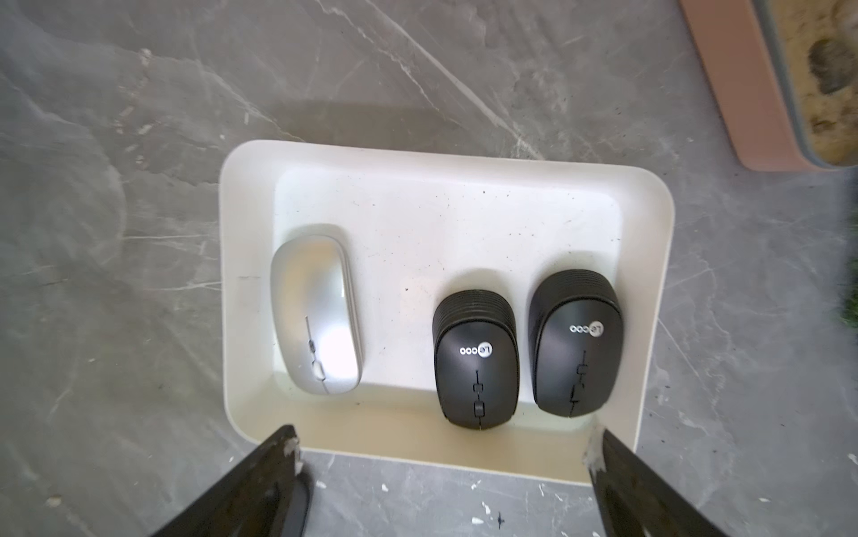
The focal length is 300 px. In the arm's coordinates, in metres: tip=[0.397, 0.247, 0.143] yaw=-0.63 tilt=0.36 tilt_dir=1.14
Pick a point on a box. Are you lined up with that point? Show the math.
Box: pixel (246, 279)
Where the gripper would land: (452, 333)
Offset right in the image: about -0.153 m
Offset up in the image: about 0.028 m
Image right, in the arm's axes = (cos(yaw), sin(yaw)) = (cos(-0.63), sin(-0.63)) = (0.808, -0.589)
Image up, in the arm's axes = (-sin(yaw), cos(yaw)) = (0.589, 0.808)
Move = offset right * image right + offset up * image up = -0.153 * (0.808, -0.589) + 0.028 * (0.589, 0.808) = (-0.107, 0.113) m
Target = tip + move = (0.397, 0.247) + (-0.107, 0.113) = (0.290, 0.360) m
Distance to move = sqrt((-0.107)^2 + 0.113^2) = 0.156 m
Lined up (within 0.02 m)? 0.156 >= 0.02, so no
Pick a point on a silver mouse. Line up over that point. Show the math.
Silver mouse: pixel (317, 315)
Where the gripper would land: (452, 333)
Offset right in the image: about -0.097 m
Offset up in the image: about 0.005 m
Image right, in the arm's axes = (cos(yaw), sin(yaw)) = (cos(-0.63), sin(-0.63)) = (0.808, -0.589)
Image up, in the arm's axes = (-sin(yaw), cos(yaw)) = (0.589, 0.808)
Move = offset right * image right + offset up * image up = -0.097 * (0.808, -0.589) + 0.005 * (0.589, 0.808) = (-0.075, 0.061) m
Target = tip + move = (0.397, 0.247) + (-0.075, 0.061) = (0.322, 0.308) m
Distance to move = sqrt((-0.075)^2 + 0.061^2) = 0.097 m
Already lined up (within 0.02 m)? 0.097 >= 0.02, so no
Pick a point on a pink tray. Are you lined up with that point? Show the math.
Pink tray: pixel (724, 92)
Where the gripper would land: (452, 333)
Offset right in the image: about 0.167 m
Offset up in the image: about 0.143 m
Image right, in the arm's axes = (cos(yaw), sin(yaw)) = (cos(-0.63), sin(-0.63)) = (0.808, -0.589)
Image up, in the arm's axes = (-sin(yaw), cos(yaw)) = (0.589, 0.808)
Move = offset right * image right + offset up * image up = 0.167 * (0.808, -0.589) + 0.143 * (0.589, 0.808) = (0.219, 0.017) m
Target = tip + move = (0.397, 0.247) + (0.219, 0.017) = (0.616, 0.264) m
Distance to move = sqrt(0.219^2 + 0.017^2) = 0.220 m
Lined up (within 0.02 m)? 0.220 >= 0.02, so no
